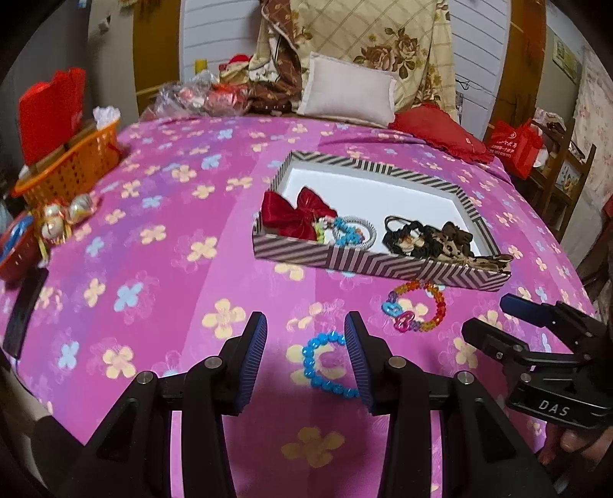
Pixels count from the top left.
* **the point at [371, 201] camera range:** 34.7 centimeters
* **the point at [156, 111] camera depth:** 62.2 centimeters
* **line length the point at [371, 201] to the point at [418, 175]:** 12.0 centimeters
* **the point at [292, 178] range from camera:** 37.2 centimeters
